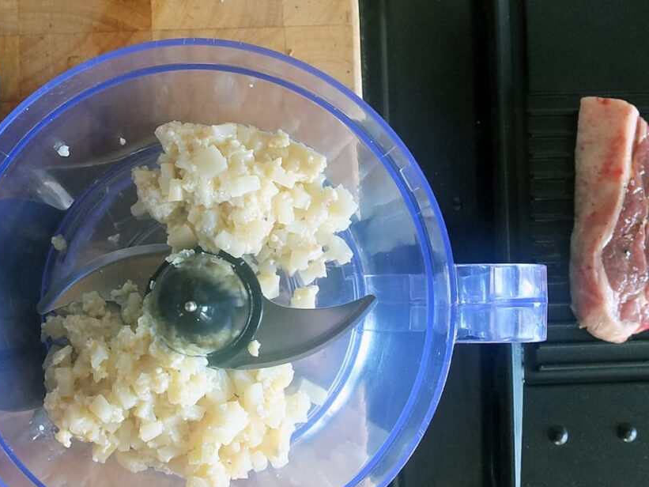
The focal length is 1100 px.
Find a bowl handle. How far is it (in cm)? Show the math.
Pixel: (502, 303)
Edge pixels: (455, 303), (547, 302)
Span in the image = √((547 - 455)² + (303 - 302)²) = 92 px
Real span ≈ 3.4 cm
Distance from the camera = focal length × real span / span in the image = 1100 × 3.4 / 92 = 40.7 cm
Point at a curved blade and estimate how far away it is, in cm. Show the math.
Pixel: (299, 333)
Edge pixels: (219, 365), (375, 300)
Span in the image = √((375 - 219)² + (365 - 300)²) = 169 px
Real span ≈ 6.3 cm
Distance from the camera = focal length × real span / span in the image = 1100 × 6.3 / 169 = 41.0 cm
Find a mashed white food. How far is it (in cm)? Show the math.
Pixel: (166, 381)
Edge pixels: (133, 469), (279, 132)
Span in the image = √((279 - 133)² + (469 - 132)²) = 367 px
Real span ≈ 13.6 cm
Distance from the camera = focal length × real span / span in the image = 1100 × 13.6 / 367 = 40.8 cm
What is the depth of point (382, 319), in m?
0.439
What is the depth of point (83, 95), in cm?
41.6
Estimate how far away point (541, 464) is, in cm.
49.0
